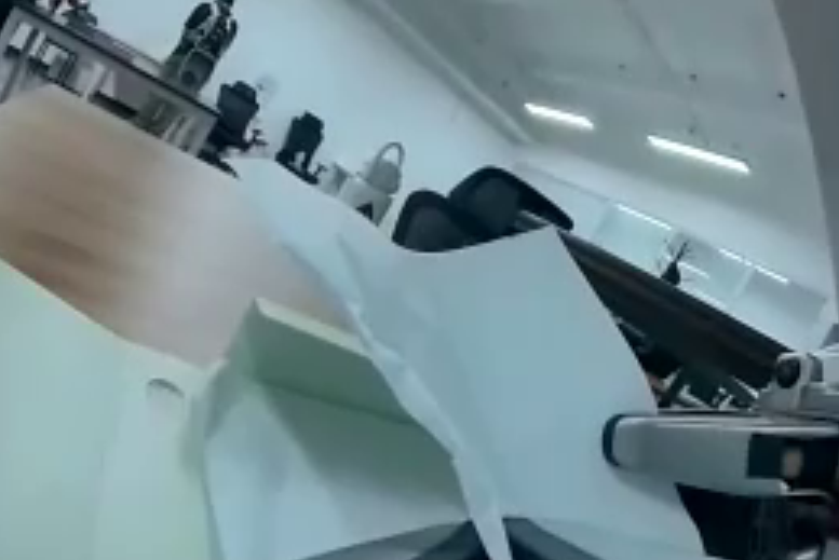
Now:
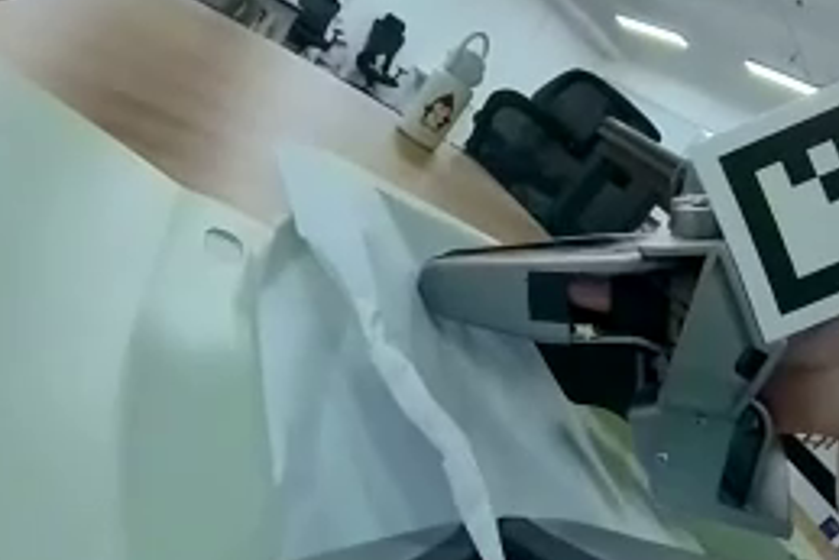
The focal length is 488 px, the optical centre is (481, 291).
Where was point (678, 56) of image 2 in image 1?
[585, 136]
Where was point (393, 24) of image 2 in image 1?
[311, 122]
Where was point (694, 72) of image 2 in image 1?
[601, 149]
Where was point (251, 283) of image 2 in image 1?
[195, 429]
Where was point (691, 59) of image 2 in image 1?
[597, 138]
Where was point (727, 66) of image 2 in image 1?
[631, 141]
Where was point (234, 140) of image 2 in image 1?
[165, 276]
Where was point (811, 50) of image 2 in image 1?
[708, 119]
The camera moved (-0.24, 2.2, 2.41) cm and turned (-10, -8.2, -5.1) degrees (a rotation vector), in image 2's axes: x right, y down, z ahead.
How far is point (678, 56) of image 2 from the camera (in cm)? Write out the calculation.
In image 1: (585, 136)
Lens distortion: too large to triangulate
Depth ≈ 543.5 cm
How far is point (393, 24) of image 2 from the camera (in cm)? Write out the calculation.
In image 1: (311, 122)
Lens distortion: too large to triangulate
Depth ≈ 545.5 cm
